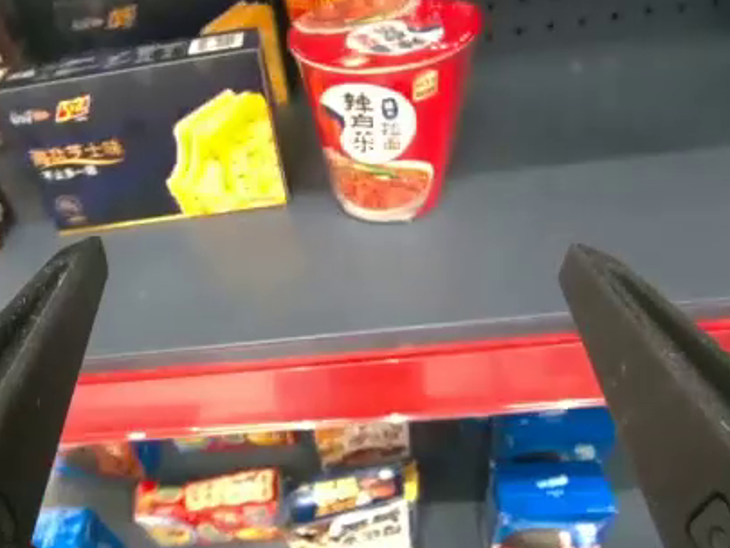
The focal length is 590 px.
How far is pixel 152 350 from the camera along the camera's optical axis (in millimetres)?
292

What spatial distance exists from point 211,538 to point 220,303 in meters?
0.42

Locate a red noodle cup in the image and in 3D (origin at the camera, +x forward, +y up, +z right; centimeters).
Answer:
[388,96], at (29.5, 8.6, 1.0)

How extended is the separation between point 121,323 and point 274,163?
132mm

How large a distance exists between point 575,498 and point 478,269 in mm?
304

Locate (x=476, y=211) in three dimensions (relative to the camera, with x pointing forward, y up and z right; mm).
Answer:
(357, 36, 63)

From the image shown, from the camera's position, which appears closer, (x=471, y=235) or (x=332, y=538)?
(x=471, y=235)

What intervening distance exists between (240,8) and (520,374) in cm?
32.1

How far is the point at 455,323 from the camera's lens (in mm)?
288

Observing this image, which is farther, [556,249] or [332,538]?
[332,538]

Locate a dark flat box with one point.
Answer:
(161, 143)

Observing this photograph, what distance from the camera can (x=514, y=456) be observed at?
575mm

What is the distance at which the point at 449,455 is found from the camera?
27.53 inches

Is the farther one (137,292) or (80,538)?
(80,538)

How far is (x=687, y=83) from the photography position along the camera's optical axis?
1.441 ft

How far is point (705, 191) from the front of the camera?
349 millimetres

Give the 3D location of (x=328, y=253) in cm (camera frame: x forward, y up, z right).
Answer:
(34.2, 1.2, -2.2)

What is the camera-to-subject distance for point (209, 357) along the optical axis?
0.29 m

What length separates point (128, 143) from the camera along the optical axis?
33.9 centimetres
